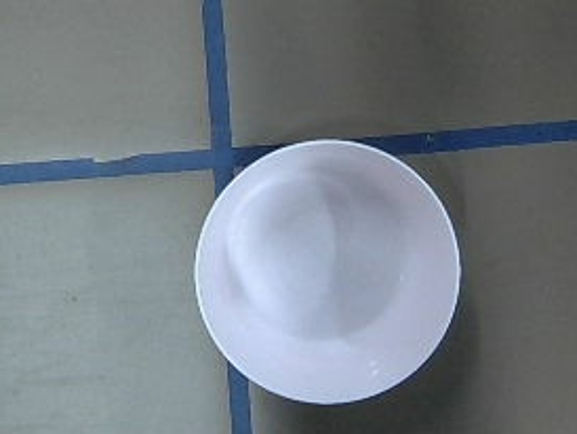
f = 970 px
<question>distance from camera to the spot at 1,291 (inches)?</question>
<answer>roughly 19.0 inches</answer>
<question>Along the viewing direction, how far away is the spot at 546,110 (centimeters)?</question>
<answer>roughly 48.3 centimeters</answer>
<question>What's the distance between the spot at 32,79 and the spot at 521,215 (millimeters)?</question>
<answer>roughly 250 millimeters</answer>
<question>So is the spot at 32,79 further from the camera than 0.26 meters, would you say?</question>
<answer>yes</answer>
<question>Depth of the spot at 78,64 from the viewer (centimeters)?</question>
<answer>roughly 46.8 centimeters</answer>
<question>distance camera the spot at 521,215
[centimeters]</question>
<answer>roughly 49.0 centimeters</answer>
